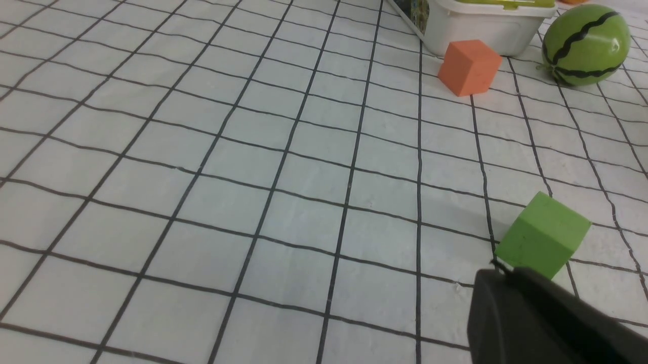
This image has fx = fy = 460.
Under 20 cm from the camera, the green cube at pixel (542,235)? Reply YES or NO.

NO

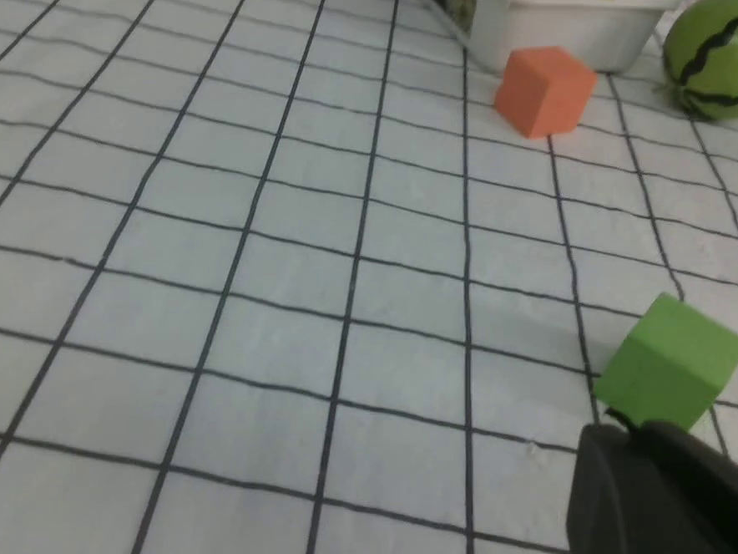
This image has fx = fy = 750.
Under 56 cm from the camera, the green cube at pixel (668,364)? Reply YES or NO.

YES

